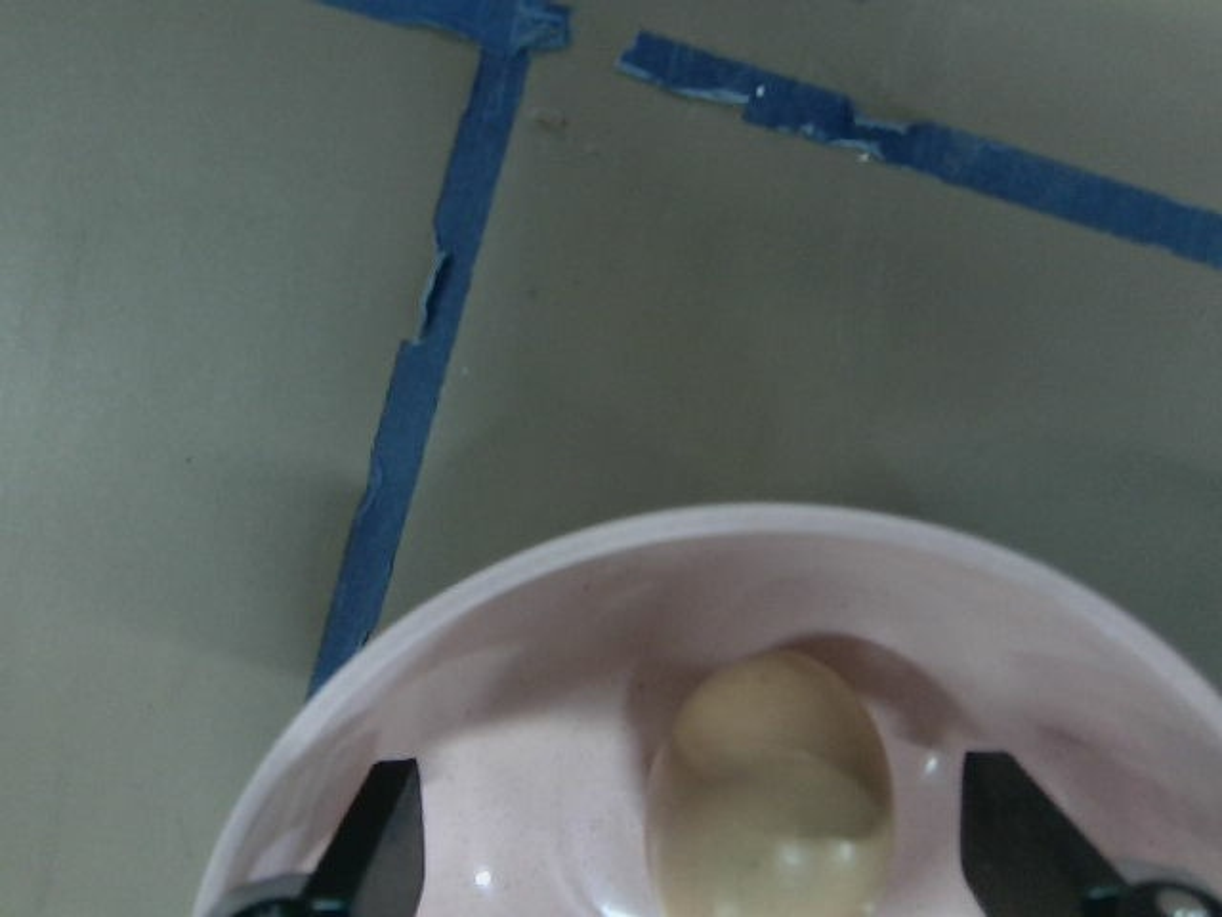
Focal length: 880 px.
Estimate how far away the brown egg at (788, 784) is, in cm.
15.2
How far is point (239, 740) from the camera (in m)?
0.182
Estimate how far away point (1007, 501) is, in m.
0.175
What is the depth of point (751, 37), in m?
0.166
